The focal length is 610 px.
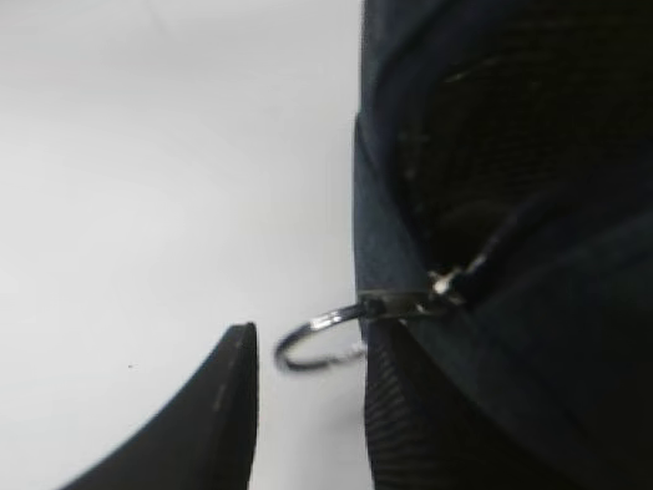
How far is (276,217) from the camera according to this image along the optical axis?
0.235m

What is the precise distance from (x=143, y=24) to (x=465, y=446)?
0.291 meters

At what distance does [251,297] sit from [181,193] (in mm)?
57

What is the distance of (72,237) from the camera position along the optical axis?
0.737ft

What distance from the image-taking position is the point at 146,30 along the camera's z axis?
12.07 inches

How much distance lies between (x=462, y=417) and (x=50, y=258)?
0.179 metres

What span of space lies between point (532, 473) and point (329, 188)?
183 mm

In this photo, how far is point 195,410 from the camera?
0.085 metres

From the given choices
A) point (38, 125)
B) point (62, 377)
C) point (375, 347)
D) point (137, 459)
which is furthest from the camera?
point (38, 125)

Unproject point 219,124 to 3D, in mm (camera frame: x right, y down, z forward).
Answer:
(-47, -53, 267)

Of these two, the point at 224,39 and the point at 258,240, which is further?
the point at 224,39

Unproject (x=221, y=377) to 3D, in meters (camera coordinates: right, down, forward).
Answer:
(-0.016, 0.020, 0.094)

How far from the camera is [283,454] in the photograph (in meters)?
0.178

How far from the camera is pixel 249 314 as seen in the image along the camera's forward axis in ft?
0.679

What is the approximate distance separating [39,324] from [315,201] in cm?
10.8

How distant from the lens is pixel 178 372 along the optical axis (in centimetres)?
19.3

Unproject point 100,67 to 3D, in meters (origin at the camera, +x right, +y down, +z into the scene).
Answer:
(-0.106, -0.083, 0.286)

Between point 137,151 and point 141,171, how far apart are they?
0.012 m

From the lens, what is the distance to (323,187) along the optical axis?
247 millimetres

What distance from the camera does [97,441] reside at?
7.01 inches

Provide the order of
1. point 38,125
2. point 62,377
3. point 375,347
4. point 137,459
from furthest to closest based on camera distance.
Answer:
point 38,125
point 62,377
point 375,347
point 137,459

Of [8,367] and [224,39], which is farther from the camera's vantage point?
[224,39]

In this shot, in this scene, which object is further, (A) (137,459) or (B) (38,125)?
(B) (38,125)
